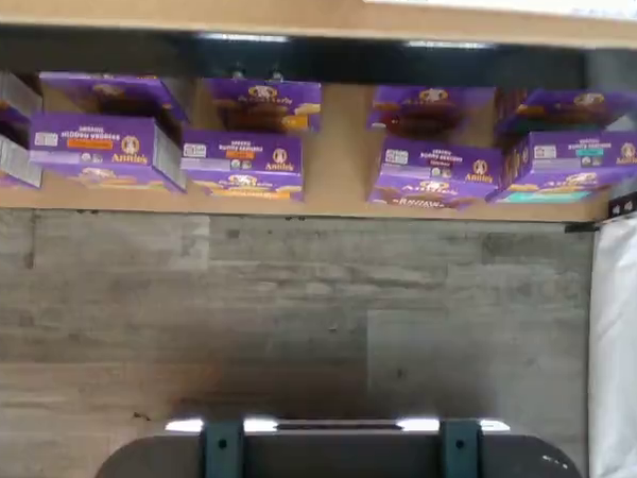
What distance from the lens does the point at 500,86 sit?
338 mm

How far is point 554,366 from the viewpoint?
983 mm

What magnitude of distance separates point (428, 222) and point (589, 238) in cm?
25.3

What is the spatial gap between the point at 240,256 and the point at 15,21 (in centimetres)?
71.8

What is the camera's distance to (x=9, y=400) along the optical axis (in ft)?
3.19

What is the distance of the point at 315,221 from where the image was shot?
1.00 meters

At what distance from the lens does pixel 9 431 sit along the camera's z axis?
0.97 metres

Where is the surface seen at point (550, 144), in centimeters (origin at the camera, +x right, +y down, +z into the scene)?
(27.0, -10.9, 74.6)

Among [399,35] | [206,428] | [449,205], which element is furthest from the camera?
[449,205]

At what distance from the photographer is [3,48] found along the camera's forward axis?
1.033 ft

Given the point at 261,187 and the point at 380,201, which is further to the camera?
the point at 380,201

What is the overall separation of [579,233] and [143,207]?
0.67 metres

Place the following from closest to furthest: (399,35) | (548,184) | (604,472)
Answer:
1. (399,35)
2. (548,184)
3. (604,472)

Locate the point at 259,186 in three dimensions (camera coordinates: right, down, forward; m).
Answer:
(-0.076, -0.068, 0.826)

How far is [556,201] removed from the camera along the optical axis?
0.92m

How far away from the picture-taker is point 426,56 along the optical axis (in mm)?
307

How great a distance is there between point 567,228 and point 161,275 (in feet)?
2.08

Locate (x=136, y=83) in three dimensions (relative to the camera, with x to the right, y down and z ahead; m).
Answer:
(-0.210, -0.179, 0.750)

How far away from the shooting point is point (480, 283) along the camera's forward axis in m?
0.99

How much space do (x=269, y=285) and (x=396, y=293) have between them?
0.651 feet

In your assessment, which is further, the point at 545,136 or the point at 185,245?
the point at 185,245

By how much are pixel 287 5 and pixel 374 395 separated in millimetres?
781

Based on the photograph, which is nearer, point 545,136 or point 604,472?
point 545,136
